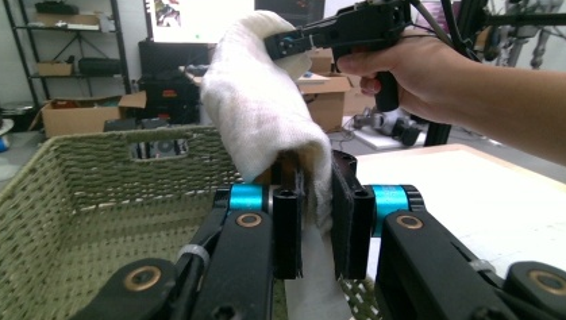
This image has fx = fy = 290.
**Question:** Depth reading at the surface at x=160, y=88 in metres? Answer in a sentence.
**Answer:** I'd estimate 2.64 meters.

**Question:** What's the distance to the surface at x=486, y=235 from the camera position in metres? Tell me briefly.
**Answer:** 0.43 meters, roughly.

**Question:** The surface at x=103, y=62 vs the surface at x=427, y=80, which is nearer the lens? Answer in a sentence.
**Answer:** It looks like the surface at x=427, y=80 is nearer.

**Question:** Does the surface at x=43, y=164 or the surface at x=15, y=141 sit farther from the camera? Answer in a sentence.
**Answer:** My answer is the surface at x=15, y=141.

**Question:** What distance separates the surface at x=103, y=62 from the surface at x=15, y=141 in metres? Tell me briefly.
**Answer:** Straight line: 0.94 meters.

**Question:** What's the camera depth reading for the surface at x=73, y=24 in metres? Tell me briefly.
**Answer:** Around 2.49 meters.

